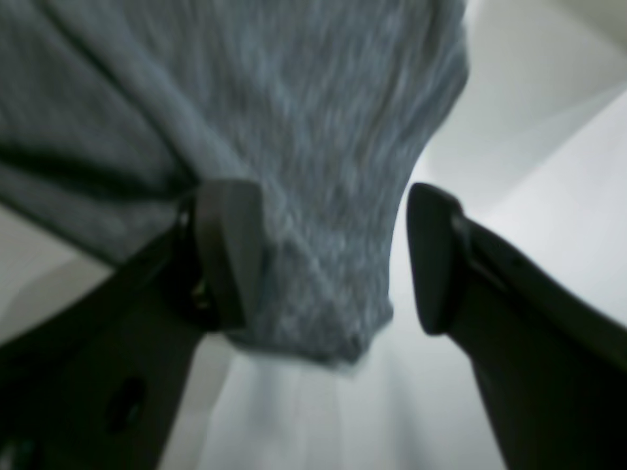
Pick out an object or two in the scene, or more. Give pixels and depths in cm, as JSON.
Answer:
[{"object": "t-shirt", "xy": [305, 162], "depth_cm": 16.5}]

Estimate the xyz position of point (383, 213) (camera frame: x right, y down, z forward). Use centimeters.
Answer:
(3.6, -1.1, 18.2)

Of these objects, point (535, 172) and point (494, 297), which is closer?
point (494, 297)

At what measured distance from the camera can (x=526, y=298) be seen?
0.06 meters

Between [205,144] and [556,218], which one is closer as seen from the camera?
[205,144]

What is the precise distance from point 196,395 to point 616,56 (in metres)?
0.39

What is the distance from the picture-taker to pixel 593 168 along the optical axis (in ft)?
0.86

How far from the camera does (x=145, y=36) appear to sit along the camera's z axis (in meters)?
0.14

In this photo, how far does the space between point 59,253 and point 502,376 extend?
14.6 centimetres

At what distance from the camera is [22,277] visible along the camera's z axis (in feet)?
0.42

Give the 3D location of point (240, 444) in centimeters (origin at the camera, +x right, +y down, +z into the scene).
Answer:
(-3.1, 9.0, 15.5)

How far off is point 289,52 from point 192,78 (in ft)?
0.14

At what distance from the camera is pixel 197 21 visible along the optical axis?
0.15 meters

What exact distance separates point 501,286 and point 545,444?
0.03 m

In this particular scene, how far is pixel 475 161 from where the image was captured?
0.21 m

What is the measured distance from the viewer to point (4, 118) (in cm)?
12.2

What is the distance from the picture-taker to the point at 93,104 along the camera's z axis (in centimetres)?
12.8

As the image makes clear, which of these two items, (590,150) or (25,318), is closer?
(25,318)
